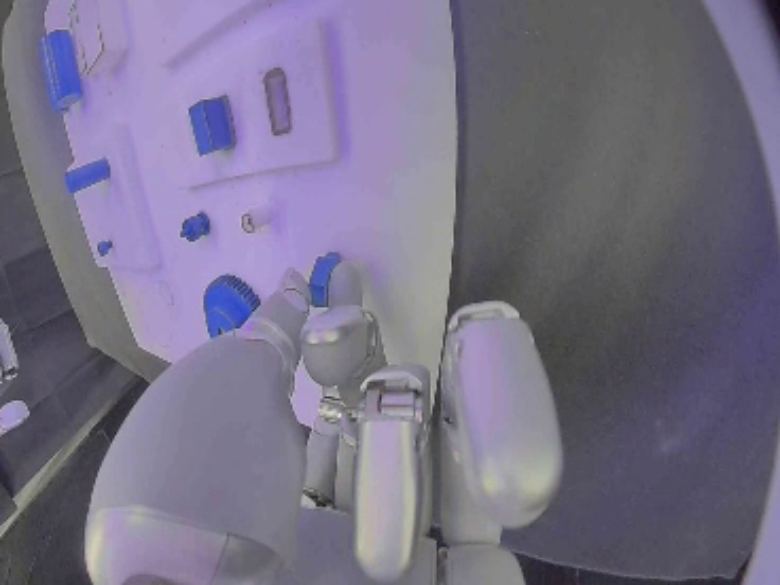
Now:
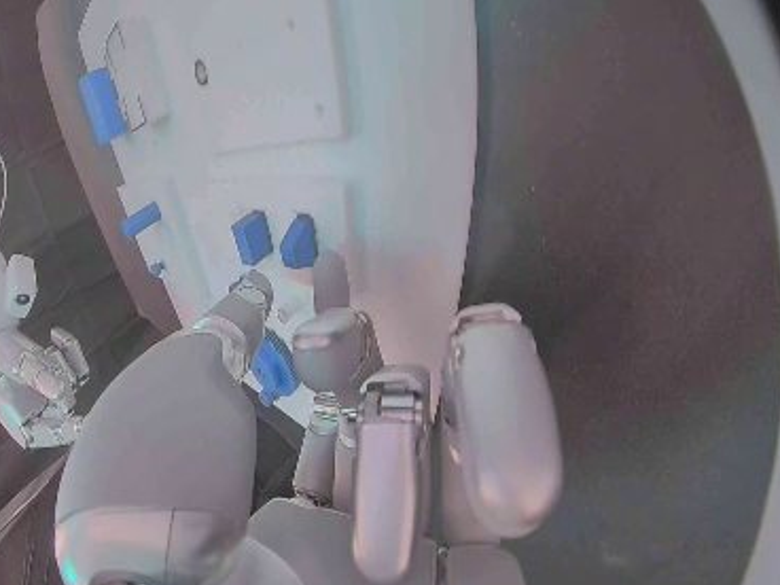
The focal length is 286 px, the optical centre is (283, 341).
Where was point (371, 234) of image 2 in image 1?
[349, 74]
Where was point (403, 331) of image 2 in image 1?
[397, 191]
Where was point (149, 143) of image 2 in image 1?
[104, 94]
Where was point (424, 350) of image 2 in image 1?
[426, 207]
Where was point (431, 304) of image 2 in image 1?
[426, 135]
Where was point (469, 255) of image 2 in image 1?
[458, 71]
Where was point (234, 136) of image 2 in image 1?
[196, 25]
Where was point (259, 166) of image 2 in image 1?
[222, 54]
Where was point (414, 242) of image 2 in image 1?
[398, 65]
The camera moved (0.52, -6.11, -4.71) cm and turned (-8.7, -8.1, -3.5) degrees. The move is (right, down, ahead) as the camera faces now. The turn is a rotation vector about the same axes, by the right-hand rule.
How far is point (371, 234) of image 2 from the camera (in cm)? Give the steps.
Match in image 1: (349, 74)
Lens distortion: too large to triangulate
Depth by eye ≈ 12.6 cm
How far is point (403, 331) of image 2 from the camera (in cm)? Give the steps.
Match in image 1: (397, 191)
Lens distortion: too large to triangulate
Depth by eye ≈ 14.3 cm
